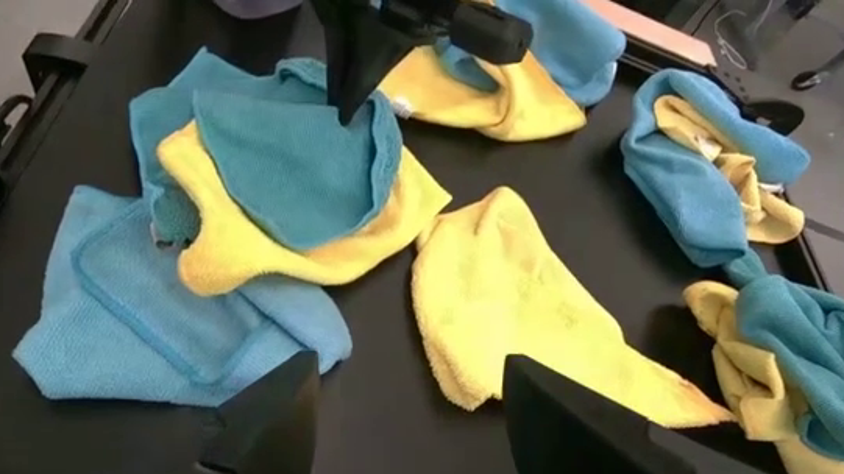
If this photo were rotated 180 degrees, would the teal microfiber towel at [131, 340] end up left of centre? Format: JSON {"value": "no"}
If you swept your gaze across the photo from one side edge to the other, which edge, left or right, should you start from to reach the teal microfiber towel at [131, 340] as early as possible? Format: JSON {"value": "left"}
